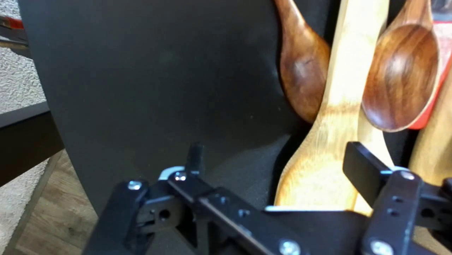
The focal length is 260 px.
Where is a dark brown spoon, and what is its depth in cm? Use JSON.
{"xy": [305, 71], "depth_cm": 16.6}
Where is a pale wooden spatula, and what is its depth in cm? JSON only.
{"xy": [328, 159], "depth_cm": 17.6}
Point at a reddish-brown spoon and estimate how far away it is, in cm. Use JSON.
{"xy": [403, 78], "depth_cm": 15.4}
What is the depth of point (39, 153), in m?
0.41
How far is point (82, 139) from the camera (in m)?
0.19
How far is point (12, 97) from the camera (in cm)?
92.4
